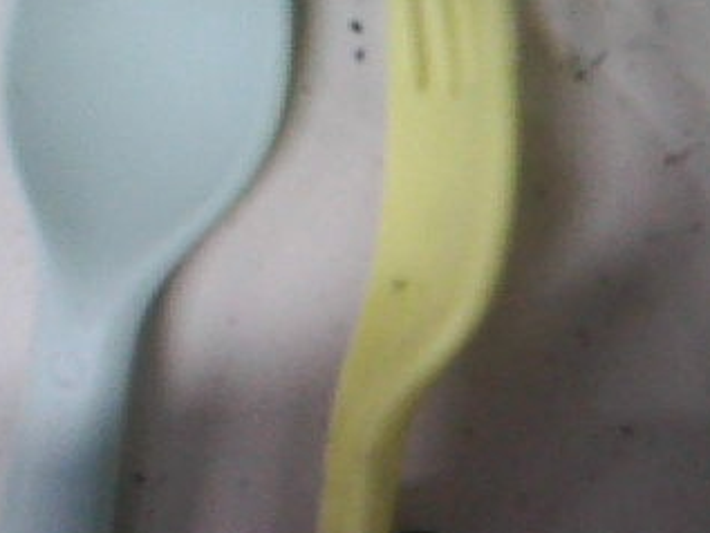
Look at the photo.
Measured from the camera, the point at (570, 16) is 11 cm away.
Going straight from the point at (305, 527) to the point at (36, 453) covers 3 cm.
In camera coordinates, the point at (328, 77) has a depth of 12 cm.
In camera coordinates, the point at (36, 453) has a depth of 12 cm.
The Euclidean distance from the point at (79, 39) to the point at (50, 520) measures 5 cm.
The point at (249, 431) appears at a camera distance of 13 cm.
